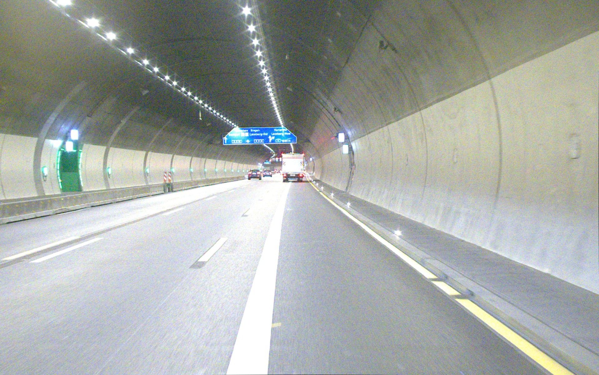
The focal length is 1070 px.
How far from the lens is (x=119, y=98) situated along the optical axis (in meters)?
64.9

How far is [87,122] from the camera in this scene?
2425 inches

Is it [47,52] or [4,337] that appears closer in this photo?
[4,337]

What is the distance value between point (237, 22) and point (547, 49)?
3381 centimetres

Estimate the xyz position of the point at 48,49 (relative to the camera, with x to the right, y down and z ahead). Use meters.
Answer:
(-10.18, -5.46, 43.75)

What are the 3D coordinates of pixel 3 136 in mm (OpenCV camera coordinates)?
(-12849, -2061, 46750)

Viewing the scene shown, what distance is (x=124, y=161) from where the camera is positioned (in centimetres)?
7948

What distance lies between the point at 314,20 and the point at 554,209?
22.6 metres

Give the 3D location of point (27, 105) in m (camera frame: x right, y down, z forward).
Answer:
(-12.17, -3.48, 48.14)

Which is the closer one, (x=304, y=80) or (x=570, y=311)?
(x=570, y=311)

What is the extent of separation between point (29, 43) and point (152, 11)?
603 centimetres

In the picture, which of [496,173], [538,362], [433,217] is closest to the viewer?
[538,362]

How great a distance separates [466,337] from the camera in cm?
978

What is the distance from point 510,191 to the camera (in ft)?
61.1

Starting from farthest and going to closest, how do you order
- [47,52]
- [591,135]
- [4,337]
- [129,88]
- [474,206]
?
[129,88] > [47,52] > [474,206] > [591,135] > [4,337]

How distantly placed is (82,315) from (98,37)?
123ft

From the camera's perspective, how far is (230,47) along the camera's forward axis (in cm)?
5900

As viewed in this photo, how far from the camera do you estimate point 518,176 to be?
1812cm

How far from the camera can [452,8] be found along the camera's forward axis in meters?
19.3

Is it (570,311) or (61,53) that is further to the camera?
(61,53)

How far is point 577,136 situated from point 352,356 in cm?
675

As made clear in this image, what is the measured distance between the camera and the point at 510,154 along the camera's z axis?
1886 cm

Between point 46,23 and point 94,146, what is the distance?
2783 centimetres
